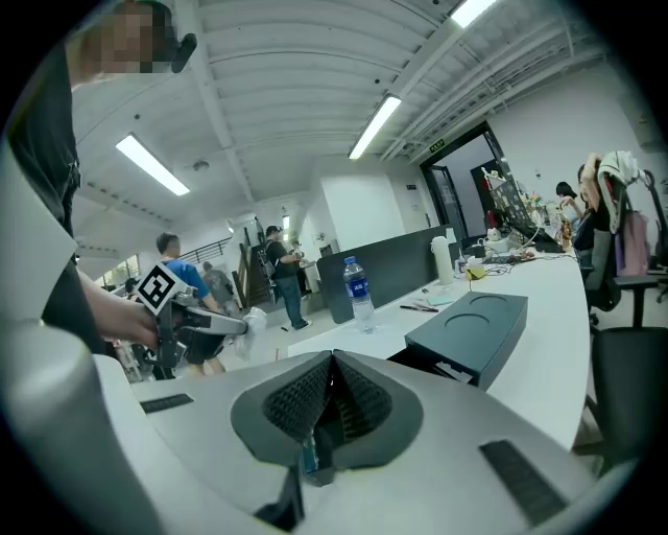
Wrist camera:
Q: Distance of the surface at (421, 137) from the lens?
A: 2.4 meters
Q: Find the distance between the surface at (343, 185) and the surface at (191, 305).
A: 2.9 meters
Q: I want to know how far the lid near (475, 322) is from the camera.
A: 0.2 meters
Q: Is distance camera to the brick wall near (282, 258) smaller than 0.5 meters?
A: I'd need a view that shows the brick wall, and this one doesn't.
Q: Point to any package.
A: (255, 320)
